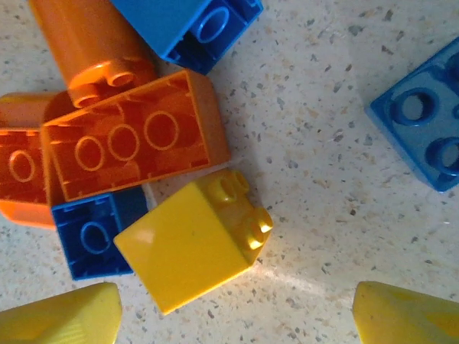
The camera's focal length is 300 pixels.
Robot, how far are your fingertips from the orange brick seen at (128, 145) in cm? 6.5 centimeters
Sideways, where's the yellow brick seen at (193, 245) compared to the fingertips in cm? 1.3 centimeters left
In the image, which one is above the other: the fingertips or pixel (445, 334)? the fingertips
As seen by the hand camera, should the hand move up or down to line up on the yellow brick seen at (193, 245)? up
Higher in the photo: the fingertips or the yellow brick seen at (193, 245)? the yellow brick seen at (193, 245)
